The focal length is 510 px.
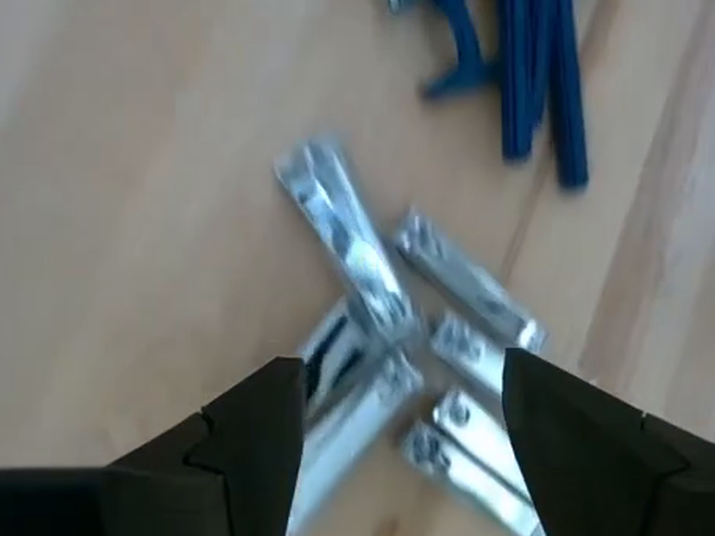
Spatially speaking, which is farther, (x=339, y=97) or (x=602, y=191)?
(x=602, y=191)

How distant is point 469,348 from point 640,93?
140 millimetres

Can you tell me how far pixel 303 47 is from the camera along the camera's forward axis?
7.65 inches

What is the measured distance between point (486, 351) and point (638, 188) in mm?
103

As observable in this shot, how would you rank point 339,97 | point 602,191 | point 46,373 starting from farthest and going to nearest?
point 602,191, point 339,97, point 46,373

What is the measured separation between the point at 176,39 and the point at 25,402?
13.7 centimetres

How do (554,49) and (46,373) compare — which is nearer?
(46,373)

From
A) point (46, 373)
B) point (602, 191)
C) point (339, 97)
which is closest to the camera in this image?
point (46, 373)

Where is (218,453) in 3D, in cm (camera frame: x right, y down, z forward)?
(-1.7, 2.3, 6.2)

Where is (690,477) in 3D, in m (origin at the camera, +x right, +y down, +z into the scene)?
(0.038, 0.024, 0.057)

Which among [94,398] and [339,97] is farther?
[339,97]

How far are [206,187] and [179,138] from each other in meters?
0.020

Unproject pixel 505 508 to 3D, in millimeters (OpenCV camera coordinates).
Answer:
(57, 93, 193)

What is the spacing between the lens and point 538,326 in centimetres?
20.8

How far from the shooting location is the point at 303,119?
0.193 metres

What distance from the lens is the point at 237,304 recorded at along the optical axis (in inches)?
7.26

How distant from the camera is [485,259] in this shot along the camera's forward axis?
0.671ft

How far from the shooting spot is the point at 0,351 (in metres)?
0.167

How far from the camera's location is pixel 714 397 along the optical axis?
0.737 feet

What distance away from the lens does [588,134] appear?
0.218 meters

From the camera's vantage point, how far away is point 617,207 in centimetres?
21.9

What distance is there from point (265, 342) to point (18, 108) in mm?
117

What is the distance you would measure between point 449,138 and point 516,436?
136 millimetres
